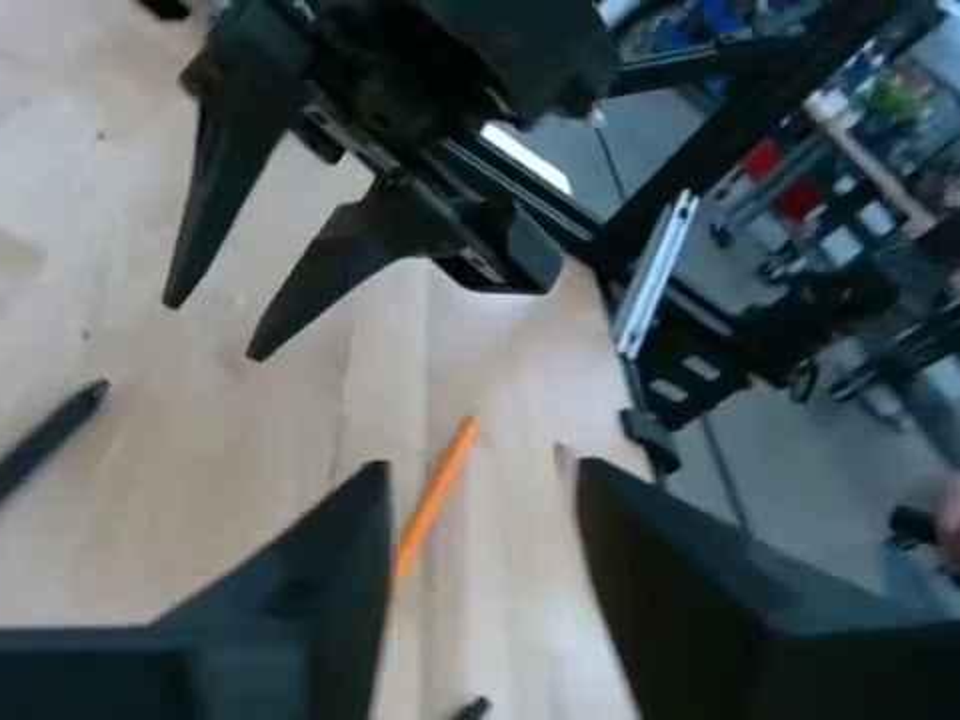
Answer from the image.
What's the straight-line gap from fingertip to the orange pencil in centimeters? 21.6 centimetres
